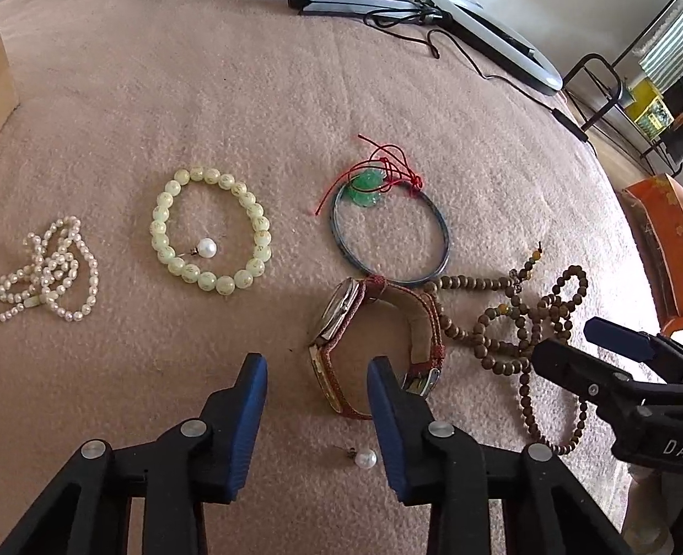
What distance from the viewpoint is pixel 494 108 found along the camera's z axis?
0.288m

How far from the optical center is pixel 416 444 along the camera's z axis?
0.246 ft

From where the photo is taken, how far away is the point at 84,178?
0.130 meters

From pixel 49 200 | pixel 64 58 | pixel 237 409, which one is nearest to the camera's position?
pixel 237 409

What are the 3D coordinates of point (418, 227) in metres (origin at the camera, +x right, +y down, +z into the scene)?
(0.043, -0.028, 0.185)

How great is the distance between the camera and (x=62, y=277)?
0.111 meters

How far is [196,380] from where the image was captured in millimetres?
119

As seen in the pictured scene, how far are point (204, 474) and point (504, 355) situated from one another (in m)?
0.164

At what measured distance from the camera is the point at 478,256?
193mm

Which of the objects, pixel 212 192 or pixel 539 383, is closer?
pixel 212 192

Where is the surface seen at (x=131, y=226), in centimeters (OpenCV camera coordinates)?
(-9.4, -2.3, 13.1)

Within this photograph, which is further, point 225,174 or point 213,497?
point 225,174

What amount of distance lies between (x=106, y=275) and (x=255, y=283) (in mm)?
67

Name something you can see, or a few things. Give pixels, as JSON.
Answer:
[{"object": "black metal rack", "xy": [614, 95]}]

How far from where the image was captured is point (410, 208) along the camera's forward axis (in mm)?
190

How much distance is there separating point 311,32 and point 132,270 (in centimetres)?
24.7

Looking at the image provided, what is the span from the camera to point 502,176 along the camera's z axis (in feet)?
0.774
